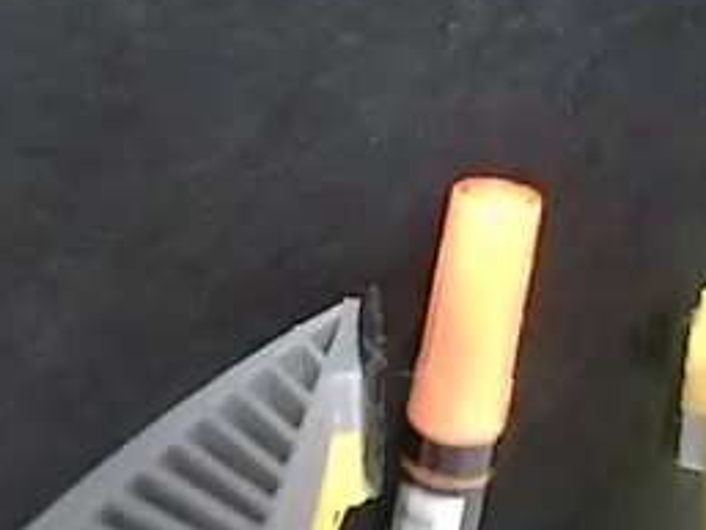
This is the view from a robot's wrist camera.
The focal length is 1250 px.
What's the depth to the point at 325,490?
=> ~4.4 in.
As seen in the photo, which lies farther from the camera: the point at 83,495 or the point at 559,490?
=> The point at 559,490.
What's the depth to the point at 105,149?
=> ~5.3 in.
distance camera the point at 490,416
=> ~5.7 in.
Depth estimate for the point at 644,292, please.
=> ~6.2 in.
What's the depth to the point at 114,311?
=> ~5.6 in.
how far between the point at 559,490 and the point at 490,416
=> ~1.1 in.
